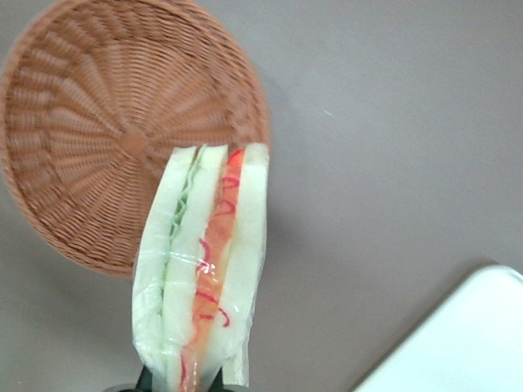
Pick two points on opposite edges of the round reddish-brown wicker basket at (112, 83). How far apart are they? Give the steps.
Physical span ~ 28.3 cm
Opposite edges: (21, 209), (214, 19)
Span in pixels = sqrt((214 - 21)**2 + (209 - 19)**2) = 271 px
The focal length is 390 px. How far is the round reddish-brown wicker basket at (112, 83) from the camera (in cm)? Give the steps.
Depth = focal length * physical span / span in pixels = 390 * 28.3 / 271 = 40.7 cm
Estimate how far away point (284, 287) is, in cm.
47.4
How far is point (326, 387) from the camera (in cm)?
50.5
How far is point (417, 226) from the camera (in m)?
0.433
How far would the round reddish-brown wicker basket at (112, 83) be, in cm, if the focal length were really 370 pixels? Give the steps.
Depth = focal length * physical span / span in pixels = 370 * 28.3 / 271 = 38.6 cm
